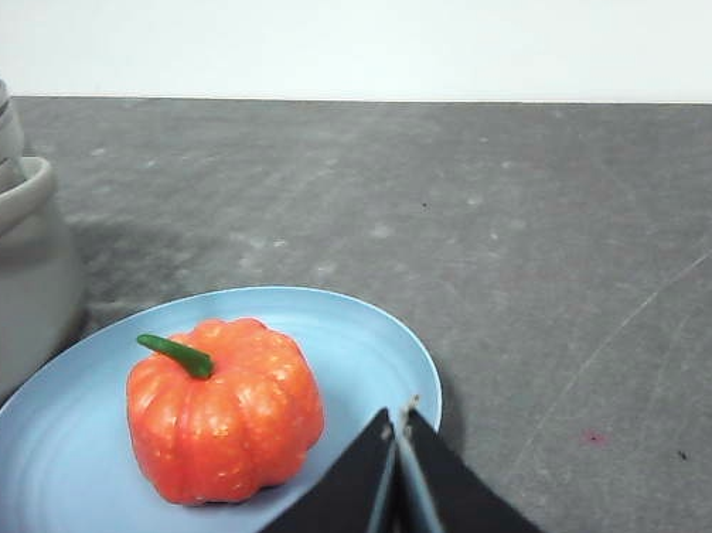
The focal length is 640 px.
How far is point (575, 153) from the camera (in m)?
0.585
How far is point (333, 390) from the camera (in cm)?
32.5
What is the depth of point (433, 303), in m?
0.392
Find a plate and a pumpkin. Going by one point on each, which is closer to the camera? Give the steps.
Plate: at (358, 354), depth: about 34.3 cm
Pumpkin: at (224, 412), depth: about 24.0 cm
Compare the depths: 24.0 < 34.3
Closer to the camera: pumpkin
